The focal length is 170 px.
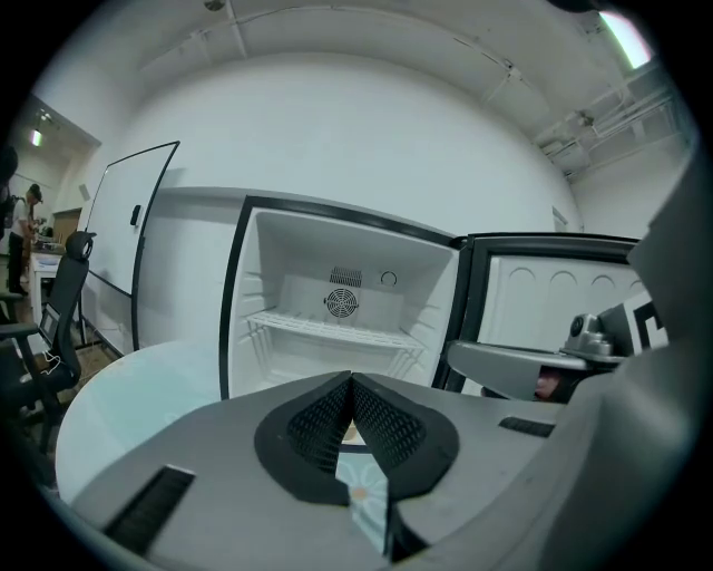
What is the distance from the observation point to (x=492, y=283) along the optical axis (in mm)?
206

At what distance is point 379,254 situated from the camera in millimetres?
369

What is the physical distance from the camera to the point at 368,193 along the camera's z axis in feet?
2.46

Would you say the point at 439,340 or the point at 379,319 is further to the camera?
the point at 379,319

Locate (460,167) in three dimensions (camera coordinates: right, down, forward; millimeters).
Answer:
(637, -727, 814)

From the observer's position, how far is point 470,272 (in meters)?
0.24

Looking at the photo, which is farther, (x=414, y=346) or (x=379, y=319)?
(x=379, y=319)

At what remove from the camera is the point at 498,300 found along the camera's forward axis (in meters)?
0.20

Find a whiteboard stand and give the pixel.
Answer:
[118, 250]

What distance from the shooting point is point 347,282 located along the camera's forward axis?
1.535 ft

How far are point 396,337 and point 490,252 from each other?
0.25 meters

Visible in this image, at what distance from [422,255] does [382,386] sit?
0.944 ft

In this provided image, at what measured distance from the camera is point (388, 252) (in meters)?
0.34

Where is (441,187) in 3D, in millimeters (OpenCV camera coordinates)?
(468, -542, 797)

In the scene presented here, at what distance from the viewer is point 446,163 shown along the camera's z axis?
31.56 inches

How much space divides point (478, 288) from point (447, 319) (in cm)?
7.9

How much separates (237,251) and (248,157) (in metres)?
0.84

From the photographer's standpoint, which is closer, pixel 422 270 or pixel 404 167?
pixel 422 270
